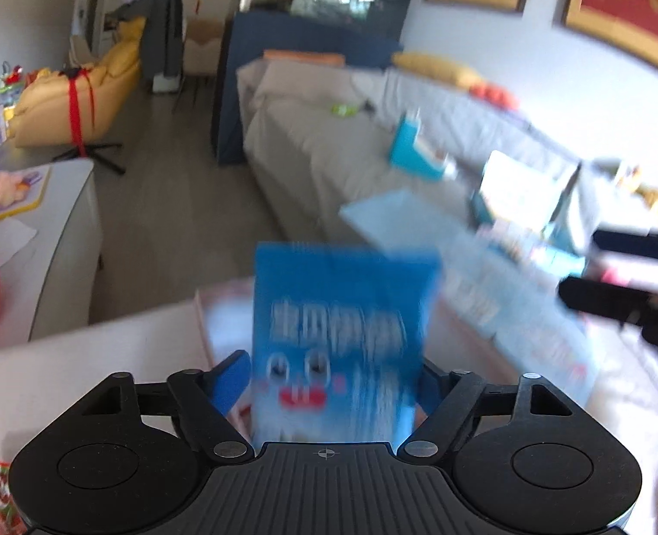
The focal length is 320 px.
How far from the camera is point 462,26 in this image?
1.203m

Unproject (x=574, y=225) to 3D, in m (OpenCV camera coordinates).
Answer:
(0.728, -0.129, 0.751)

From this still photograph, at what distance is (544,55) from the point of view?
0.888m

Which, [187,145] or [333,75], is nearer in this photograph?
[333,75]

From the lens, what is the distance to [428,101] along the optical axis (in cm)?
123.8

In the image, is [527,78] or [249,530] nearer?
[249,530]

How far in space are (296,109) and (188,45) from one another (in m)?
1.788

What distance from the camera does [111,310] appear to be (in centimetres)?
83.2

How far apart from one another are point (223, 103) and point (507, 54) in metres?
1.410

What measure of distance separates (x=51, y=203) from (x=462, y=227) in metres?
0.943

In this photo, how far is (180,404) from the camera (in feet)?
0.239

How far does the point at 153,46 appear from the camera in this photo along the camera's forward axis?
42.65 inches

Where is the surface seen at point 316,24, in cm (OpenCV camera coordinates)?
(-6.2, -125.0, 132.1)

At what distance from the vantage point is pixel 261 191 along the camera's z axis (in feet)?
5.091

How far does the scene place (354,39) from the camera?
56.39 inches

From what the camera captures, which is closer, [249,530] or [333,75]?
[249,530]

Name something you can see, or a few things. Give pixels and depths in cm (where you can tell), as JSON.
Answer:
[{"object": "pink-rimmed box", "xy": [203, 312], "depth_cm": 19.8}, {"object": "blue snack bag", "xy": [341, 338]}]

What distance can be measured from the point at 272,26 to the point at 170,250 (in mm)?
1175
